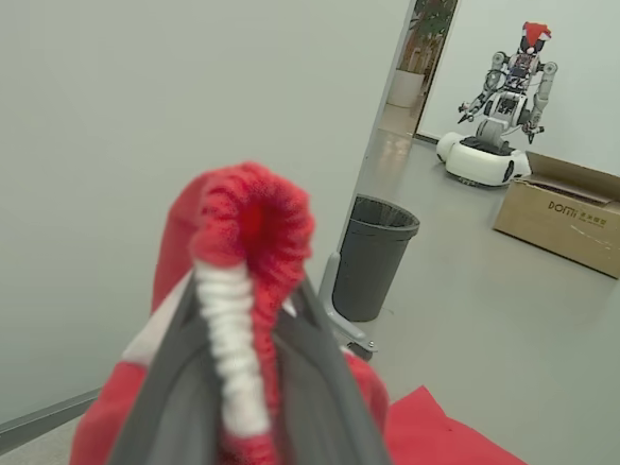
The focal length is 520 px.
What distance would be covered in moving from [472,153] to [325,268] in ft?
7.197

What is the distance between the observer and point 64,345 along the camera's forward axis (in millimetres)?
842

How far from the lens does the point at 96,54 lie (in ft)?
2.194

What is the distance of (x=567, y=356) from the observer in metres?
1.645

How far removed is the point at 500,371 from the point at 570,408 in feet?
0.581

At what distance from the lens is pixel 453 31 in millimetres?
4059

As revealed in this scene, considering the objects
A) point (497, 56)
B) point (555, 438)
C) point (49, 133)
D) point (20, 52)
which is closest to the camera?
point (20, 52)

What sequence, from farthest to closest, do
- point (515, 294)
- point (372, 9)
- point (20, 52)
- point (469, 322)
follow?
point (515, 294)
point (469, 322)
point (372, 9)
point (20, 52)

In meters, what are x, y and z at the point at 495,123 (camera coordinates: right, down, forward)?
(1.127, -0.674, 3.362)

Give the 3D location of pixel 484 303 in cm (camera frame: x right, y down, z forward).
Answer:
(58.0, 23.7, 184.6)

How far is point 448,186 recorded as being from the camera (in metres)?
3.150

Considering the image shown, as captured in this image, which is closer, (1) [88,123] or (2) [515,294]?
(1) [88,123]

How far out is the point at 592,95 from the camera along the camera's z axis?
3.610 m

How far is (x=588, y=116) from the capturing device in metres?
3.643

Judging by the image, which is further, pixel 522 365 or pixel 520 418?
pixel 522 365

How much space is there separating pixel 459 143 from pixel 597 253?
1.178 m

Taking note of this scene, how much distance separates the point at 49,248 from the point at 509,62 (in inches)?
136.79

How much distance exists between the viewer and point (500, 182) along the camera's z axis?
10.499ft

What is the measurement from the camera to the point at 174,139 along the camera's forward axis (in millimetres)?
837

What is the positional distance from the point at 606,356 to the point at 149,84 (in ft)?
5.266

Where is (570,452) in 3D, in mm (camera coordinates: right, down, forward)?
(572, 488, 1232)

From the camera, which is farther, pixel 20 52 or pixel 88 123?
pixel 88 123

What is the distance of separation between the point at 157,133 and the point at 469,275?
1507mm
